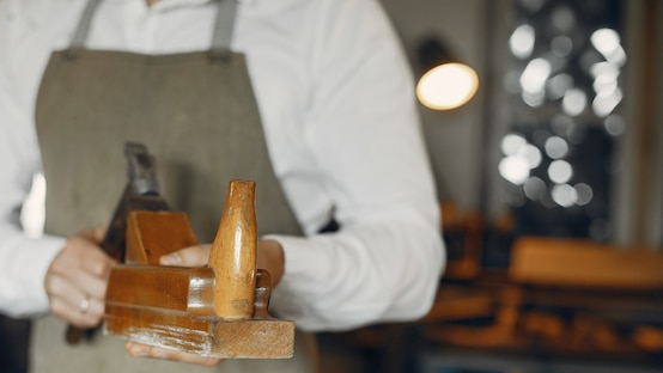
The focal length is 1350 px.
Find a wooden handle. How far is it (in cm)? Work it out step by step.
Pixel: (236, 254)
Edge pixels: (232, 317), (241, 181)
Apparent span = √((241 - 232)² + (317 - 181)²) = 136 px
Physical span ≈ 10.9 cm
Distance = focal length · physical span / apparent span = 1350 · 10.9 / 136 = 108.2 cm
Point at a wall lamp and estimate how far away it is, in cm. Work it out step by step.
Pixel: (442, 77)
Edge pixels: (418, 43), (462, 104)
Apparent span = √((462 - 418)² + (104 - 43)²) = 75 px
Physical span ≈ 16.2 cm
Distance = focal length · physical span / apparent span = 1350 · 16.2 / 75 = 291.6 cm
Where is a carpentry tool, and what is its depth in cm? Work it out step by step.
Pixel: (189, 292)
Edge pixels: (117, 206), (268, 356)
Apparent span = √((268 - 117)² + (356 - 206)²) = 213 px
Physical span ≈ 17.5 cm
Distance = focal length · physical span / apparent span = 1350 · 17.5 / 213 = 110.9 cm
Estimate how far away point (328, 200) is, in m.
1.567
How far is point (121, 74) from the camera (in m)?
1.503
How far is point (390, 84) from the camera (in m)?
1.484
